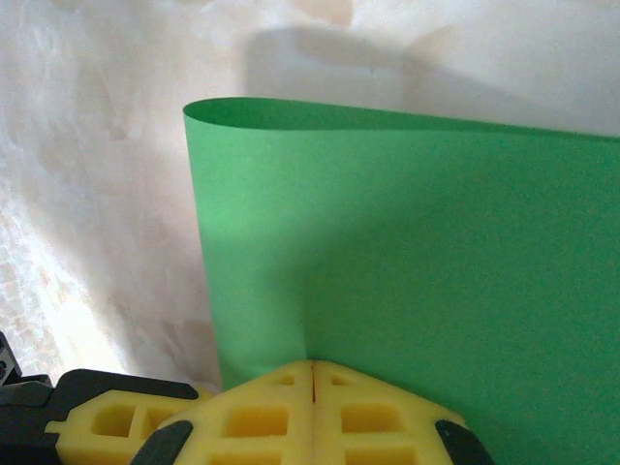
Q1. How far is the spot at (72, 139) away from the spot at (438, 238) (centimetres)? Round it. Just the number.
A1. 15

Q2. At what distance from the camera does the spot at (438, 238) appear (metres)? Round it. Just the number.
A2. 0.06

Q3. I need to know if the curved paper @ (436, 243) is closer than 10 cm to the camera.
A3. Yes.

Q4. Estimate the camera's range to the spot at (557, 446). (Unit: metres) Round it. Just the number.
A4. 0.06

